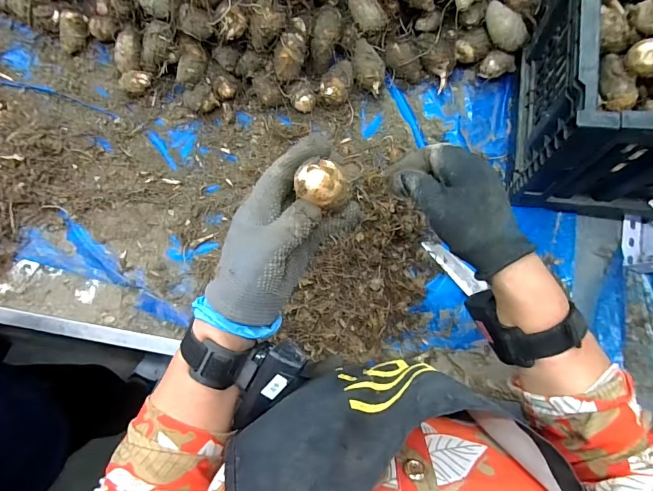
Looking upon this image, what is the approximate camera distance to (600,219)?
21.36 inches

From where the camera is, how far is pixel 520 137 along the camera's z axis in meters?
0.517

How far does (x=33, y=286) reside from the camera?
0.517 metres

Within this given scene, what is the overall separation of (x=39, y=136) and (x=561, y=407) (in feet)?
2.331

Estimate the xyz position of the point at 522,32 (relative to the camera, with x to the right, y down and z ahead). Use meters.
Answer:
(0.269, -0.292, 0.518)

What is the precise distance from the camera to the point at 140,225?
0.527m

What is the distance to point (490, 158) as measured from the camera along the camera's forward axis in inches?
21.89

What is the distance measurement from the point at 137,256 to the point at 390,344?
1.192 feet

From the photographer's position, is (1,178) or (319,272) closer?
(319,272)

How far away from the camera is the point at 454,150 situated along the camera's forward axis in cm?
32.1

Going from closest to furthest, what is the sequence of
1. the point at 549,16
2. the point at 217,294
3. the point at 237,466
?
the point at 237,466 < the point at 217,294 < the point at 549,16

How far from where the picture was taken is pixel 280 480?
0.719ft

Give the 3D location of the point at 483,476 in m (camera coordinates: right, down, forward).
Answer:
(0.091, 0.134, 0.225)

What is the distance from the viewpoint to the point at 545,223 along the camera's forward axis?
540 millimetres

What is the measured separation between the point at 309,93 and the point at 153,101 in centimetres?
24.0

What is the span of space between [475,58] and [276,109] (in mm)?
300

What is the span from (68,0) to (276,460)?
2.248 ft

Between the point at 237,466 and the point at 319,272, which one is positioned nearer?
the point at 237,466

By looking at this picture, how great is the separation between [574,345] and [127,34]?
66.5cm

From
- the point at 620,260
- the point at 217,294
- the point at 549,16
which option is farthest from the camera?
the point at 620,260

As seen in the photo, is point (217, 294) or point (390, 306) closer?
point (217, 294)

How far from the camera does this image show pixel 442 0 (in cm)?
50.7

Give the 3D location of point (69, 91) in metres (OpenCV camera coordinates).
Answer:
(-0.393, -0.235, 0.572)
